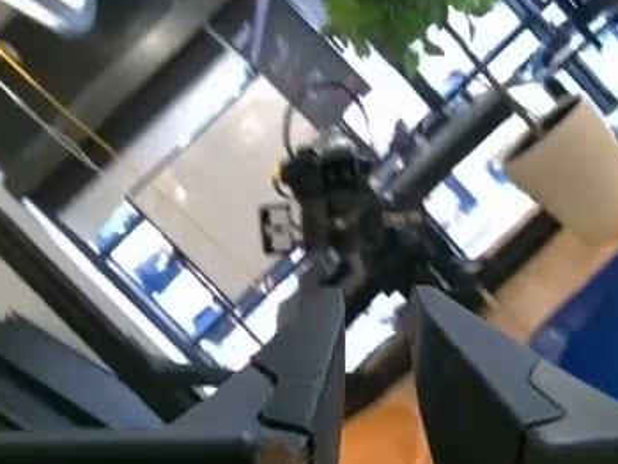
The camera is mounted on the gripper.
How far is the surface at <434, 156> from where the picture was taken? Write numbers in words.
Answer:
one hundred seventeen centimetres
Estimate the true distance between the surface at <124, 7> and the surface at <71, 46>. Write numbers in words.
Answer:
forty centimetres
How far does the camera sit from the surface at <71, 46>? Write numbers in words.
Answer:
three hundred fifty centimetres
